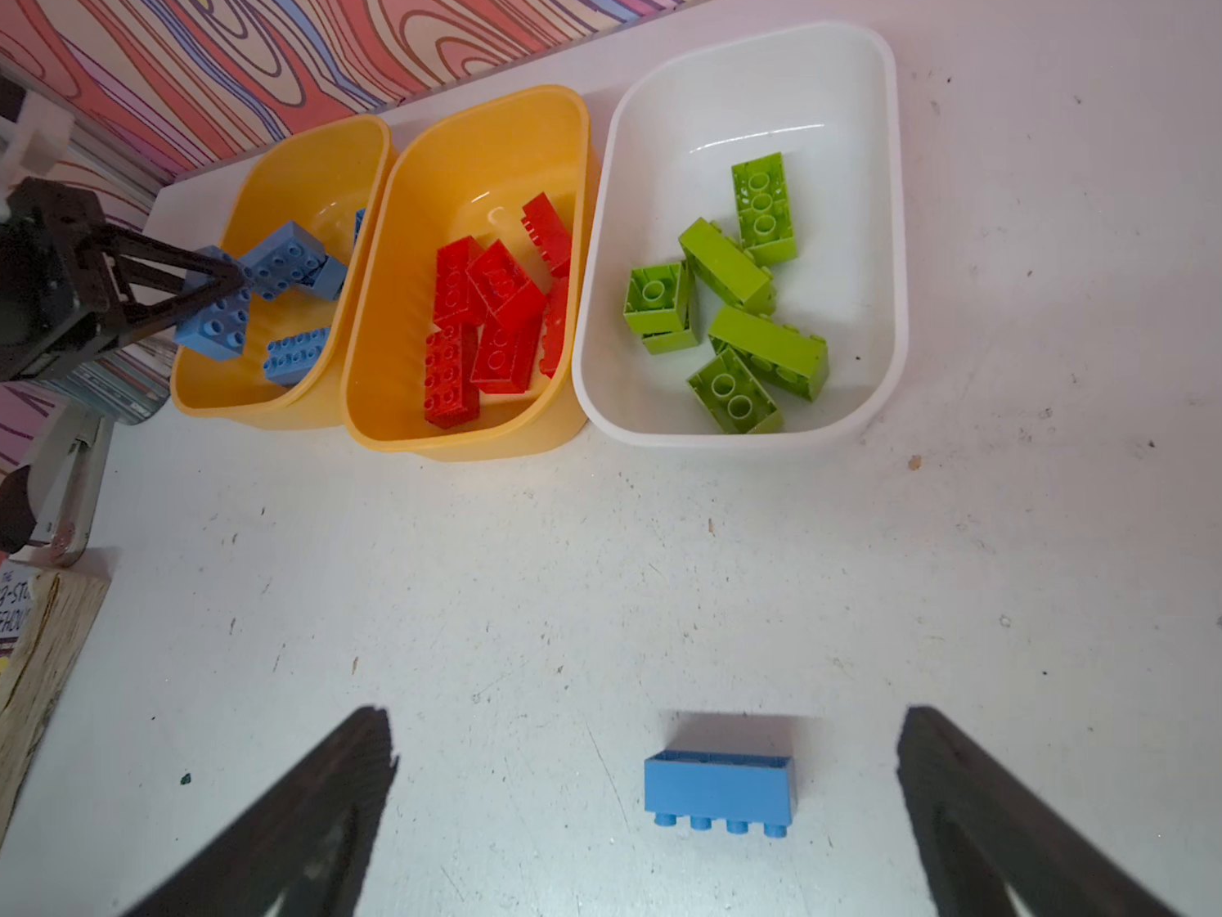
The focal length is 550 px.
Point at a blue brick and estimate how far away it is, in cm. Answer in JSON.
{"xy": [737, 788], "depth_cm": 23.5}
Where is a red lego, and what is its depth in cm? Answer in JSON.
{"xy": [514, 298], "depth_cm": 33.9}
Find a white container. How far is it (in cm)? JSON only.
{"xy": [797, 93], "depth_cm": 35.3}
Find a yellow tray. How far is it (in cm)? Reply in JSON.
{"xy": [317, 178], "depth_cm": 50.4}
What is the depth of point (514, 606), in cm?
33.1
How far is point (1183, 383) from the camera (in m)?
0.256
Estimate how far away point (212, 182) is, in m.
0.640
